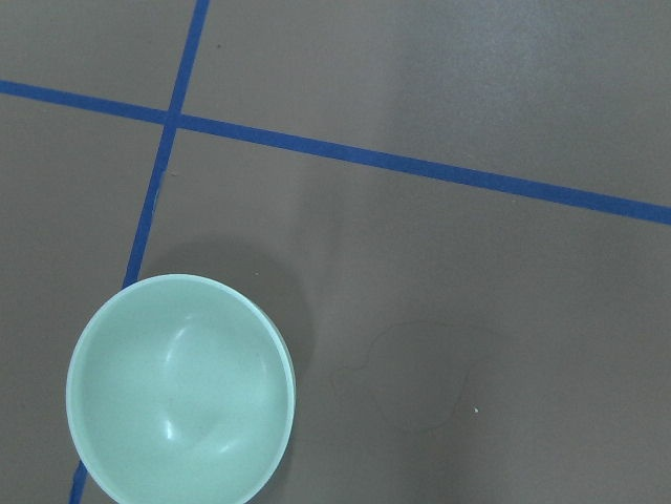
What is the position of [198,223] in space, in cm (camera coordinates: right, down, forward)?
(-9.4, -1.9, 33.1)

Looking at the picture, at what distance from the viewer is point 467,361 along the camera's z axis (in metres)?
0.294

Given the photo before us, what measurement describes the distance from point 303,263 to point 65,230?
0.178 metres

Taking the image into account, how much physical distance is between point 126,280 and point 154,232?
0.040 m

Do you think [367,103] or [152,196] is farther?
[152,196]

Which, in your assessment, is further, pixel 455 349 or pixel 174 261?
pixel 174 261

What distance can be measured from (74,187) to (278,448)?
0.238m

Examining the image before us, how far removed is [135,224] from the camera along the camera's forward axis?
1.113ft

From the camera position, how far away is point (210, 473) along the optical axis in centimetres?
29.2

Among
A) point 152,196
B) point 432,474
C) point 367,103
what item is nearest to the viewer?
point 432,474

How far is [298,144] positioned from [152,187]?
0.108m

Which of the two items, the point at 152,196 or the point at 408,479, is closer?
the point at 408,479

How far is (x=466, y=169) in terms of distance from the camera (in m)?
0.302

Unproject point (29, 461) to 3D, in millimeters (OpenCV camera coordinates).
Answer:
(-217, 150, 342)

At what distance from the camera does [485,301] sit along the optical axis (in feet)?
0.966

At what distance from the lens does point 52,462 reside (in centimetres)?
33.9

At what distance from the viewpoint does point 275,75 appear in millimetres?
328

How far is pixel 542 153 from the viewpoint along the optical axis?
0.294 meters

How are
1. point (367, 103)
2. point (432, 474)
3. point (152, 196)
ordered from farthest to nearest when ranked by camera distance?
1. point (152, 196)
2. point (367, 103)
3. point (432, 474)

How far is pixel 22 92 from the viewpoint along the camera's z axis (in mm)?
362

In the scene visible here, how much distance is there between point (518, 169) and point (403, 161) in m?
0.070

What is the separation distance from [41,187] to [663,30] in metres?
0.425

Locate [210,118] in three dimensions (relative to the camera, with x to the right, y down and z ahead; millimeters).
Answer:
(-87, -91, 334)
